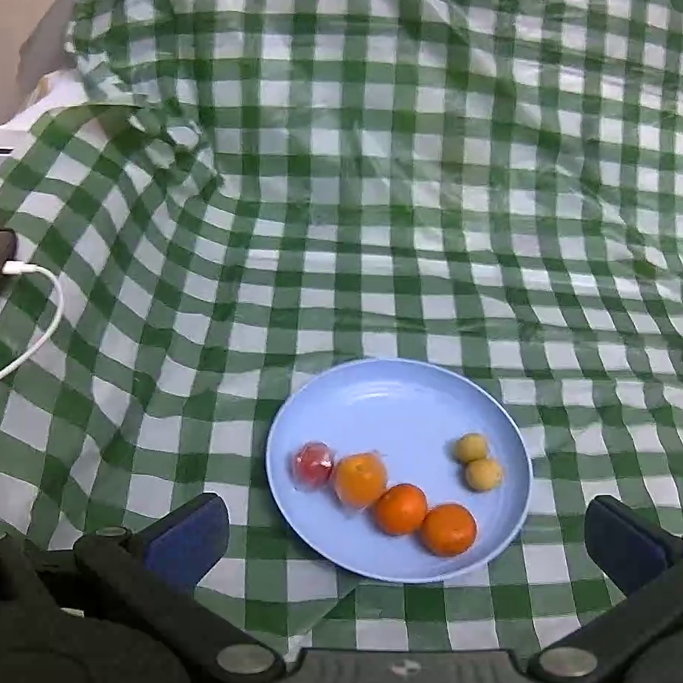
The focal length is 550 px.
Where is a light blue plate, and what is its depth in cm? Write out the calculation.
Pixel: (403, 411)
Endpoints: (266, 454), (530, 487)
Apparent size = √((530 - 266)² + (487 - 454)²) = 266 px
True size ≈ 20.1 cm
Depth = focal length × true size / apparent size = 550 × 20.1 / 266 = 41.6 cm
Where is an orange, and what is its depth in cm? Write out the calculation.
Pixel: (448, 527)
Endpoints: (423, 542), (472, 517)
Apparent size = √((472 - 423)² + (542 - 517)²) = 55 px
True size ≈ 3.8 cm
Depth = focal length × true size / apparent size = 550 × 3.8 / 55 = 38.0 cm
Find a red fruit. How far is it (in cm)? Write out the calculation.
Pixel: (313, 458)
Endpoints: (312, 442), (312, 489)
Apparent size = 489 - 442 = 47 px
True size ≈ 3.4 cm
Depth = focal length × true size / apparent size = 550 × 3.4 / 47 = 39.8 cm
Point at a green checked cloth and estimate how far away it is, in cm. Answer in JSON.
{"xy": [514, 141], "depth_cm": 63.5}
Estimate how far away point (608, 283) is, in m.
0.636
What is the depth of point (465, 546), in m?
0.367
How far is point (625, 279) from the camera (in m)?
0.647
